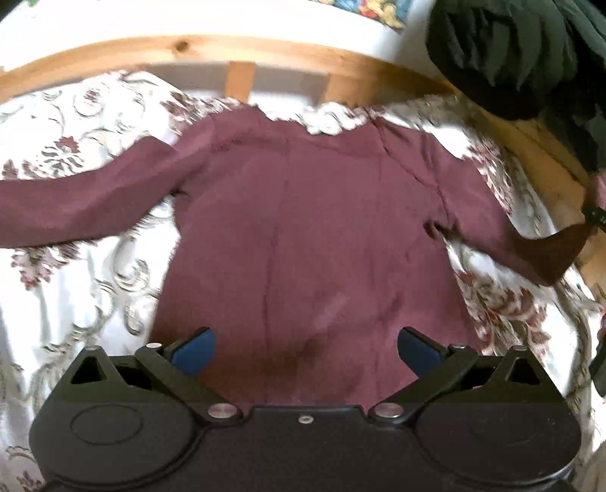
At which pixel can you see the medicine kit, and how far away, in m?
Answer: not in the image
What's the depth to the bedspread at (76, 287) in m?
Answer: about 0.207 metres
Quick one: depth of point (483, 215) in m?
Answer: about 0.370 metres
